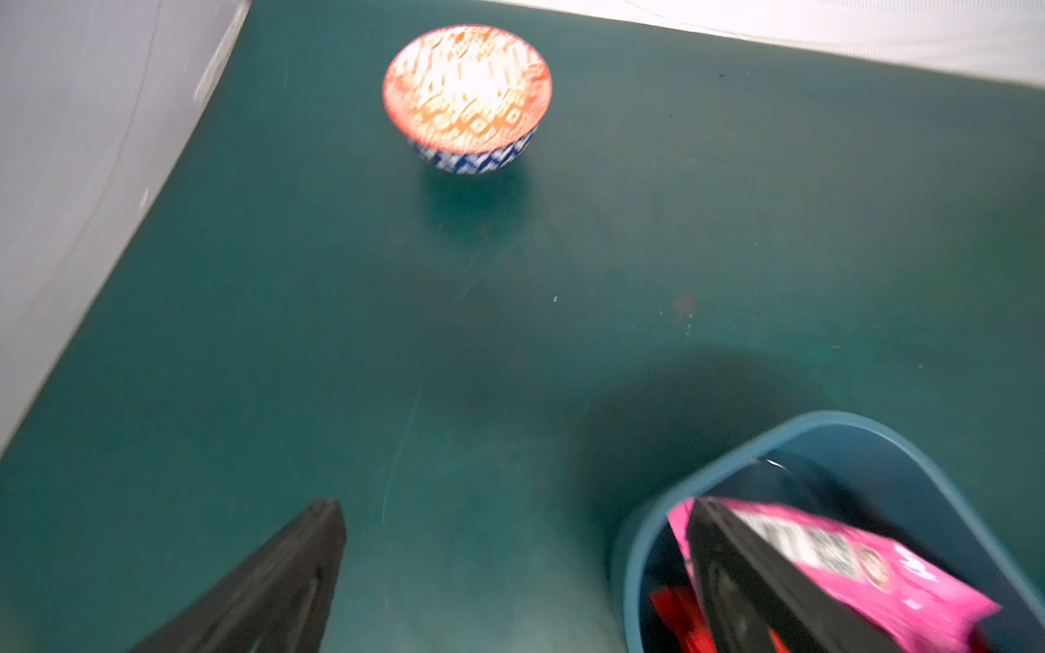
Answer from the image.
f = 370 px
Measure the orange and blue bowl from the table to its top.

~5.6 cm

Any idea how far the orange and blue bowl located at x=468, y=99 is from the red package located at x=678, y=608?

~34.8 cm

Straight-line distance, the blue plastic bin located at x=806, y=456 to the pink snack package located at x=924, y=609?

~7.4 cm

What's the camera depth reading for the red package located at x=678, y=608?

~17.6 cm

